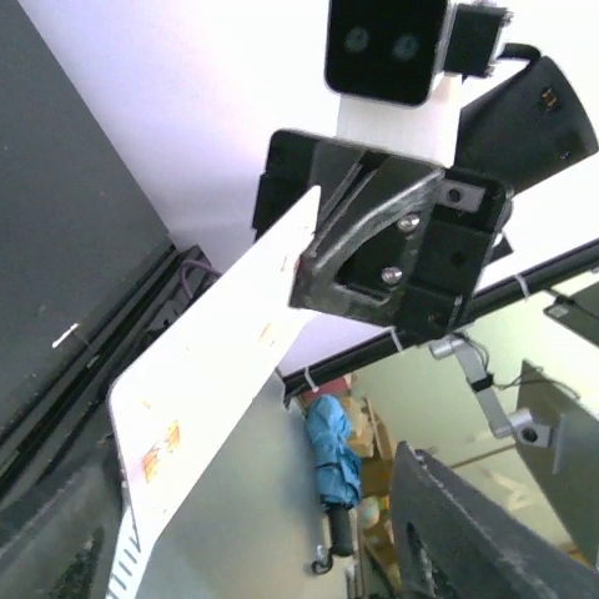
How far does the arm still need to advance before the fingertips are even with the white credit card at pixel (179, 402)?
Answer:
8 millimetres
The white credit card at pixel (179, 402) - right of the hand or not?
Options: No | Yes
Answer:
No
